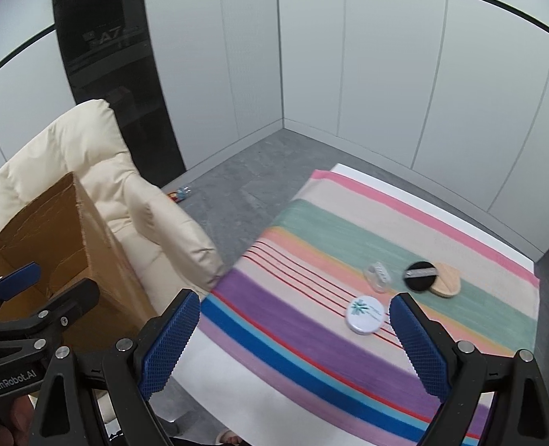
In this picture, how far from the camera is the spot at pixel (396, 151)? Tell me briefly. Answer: Approximately 112.1 cm.
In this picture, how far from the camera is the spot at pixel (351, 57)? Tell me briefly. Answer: Approximately 96.1 cm.
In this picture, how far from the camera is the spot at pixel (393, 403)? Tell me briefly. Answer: Approximately 23.1 cm.
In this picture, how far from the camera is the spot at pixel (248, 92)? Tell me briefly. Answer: Approximately 125.4 cm.
